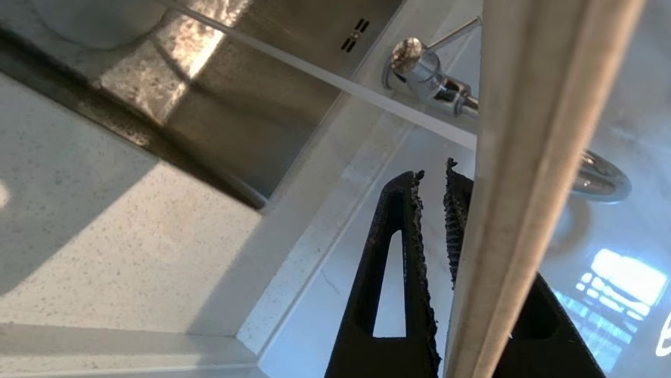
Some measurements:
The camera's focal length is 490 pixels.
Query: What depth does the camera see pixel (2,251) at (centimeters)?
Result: About 34.8 centimeters.
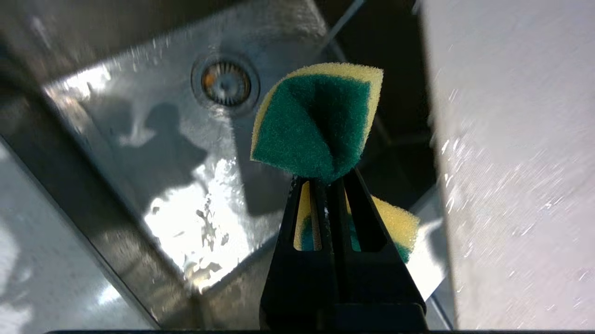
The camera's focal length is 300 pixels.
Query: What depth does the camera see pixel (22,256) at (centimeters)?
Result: About 22.5 centimeters.
